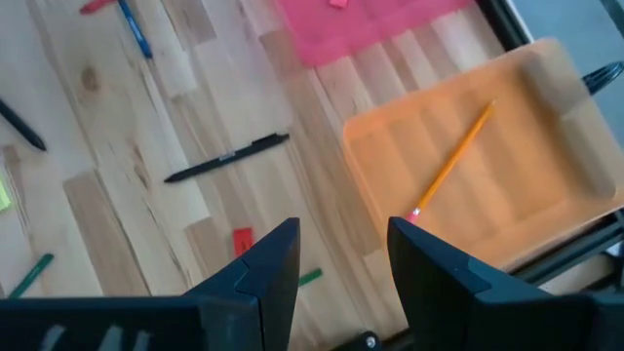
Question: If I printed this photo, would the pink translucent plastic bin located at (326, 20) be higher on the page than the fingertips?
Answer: Yes.

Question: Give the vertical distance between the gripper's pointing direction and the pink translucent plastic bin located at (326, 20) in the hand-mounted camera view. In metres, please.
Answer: I'd say 0.099 metres up.

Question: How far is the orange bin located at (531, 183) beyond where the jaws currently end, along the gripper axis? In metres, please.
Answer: 0.252 metres ahead.

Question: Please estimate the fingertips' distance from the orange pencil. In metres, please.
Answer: The fingertips are 0.342 metres from the orange pencil.

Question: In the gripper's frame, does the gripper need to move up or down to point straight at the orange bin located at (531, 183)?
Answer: Shift down.

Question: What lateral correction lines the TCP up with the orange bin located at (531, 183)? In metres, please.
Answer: About 0.244 metres to the right, I think.

